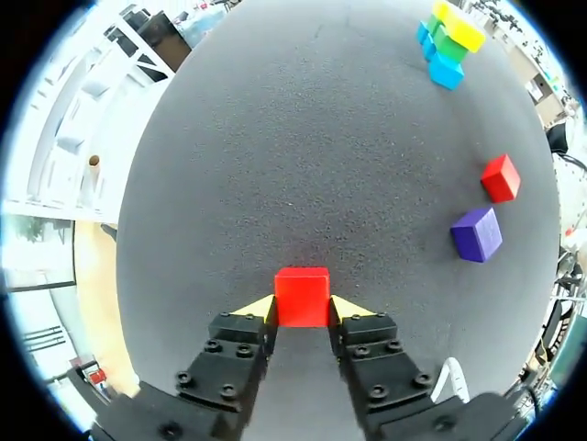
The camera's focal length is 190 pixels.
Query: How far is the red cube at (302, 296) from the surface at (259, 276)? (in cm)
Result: Approximately 4.7 centimeters.
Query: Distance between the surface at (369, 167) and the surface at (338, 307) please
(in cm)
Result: Approximately 9.6 centimeters.
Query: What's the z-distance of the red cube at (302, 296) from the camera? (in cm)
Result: Approximately 9.6 centimeters.
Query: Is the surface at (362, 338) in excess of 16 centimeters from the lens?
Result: No.
